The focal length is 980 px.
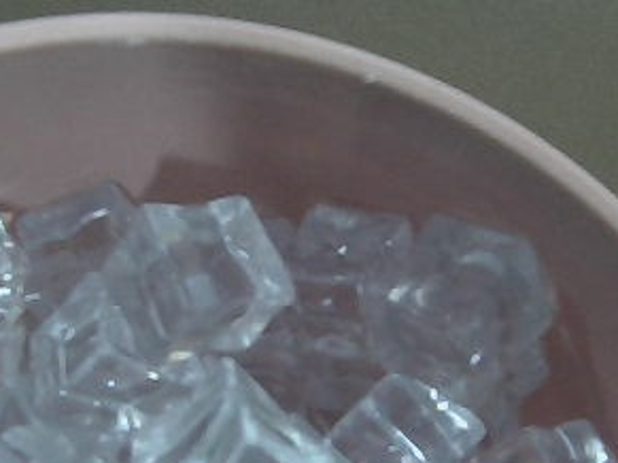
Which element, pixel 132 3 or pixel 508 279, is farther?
pixel 132 3

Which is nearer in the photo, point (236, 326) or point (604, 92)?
point (236, 326)

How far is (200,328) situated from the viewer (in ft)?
0.572

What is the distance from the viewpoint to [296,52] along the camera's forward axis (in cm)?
13.4

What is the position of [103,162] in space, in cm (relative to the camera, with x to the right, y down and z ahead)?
(-3.6, -1.2, 17.4)

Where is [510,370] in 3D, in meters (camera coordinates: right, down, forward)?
(0.037, 0.025, 0.177)

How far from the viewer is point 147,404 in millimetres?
176

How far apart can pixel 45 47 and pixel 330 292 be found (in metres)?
0.068

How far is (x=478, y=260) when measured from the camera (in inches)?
6.65

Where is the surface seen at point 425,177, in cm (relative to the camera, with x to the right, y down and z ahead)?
(1.9, -0.9, 15.8)

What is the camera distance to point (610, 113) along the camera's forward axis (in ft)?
0.766

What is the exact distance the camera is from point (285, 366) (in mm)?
180

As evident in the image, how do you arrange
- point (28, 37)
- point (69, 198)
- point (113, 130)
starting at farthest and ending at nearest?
point (69, 198), point (113, 130), point (28, 37)

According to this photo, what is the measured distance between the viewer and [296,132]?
158 mm

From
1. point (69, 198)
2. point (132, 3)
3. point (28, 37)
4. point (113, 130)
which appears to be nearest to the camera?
point (28, 37)

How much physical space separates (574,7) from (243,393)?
0.407 ft

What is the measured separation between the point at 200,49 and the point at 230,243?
4.6cm

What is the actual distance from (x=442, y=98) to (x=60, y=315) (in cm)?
8.5

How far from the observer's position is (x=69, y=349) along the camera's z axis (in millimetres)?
178

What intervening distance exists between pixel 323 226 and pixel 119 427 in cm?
5.2

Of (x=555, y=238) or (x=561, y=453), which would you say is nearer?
(x=555, y=238)

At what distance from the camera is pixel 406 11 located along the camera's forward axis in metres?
0.232

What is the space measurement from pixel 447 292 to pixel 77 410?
70 millimetres
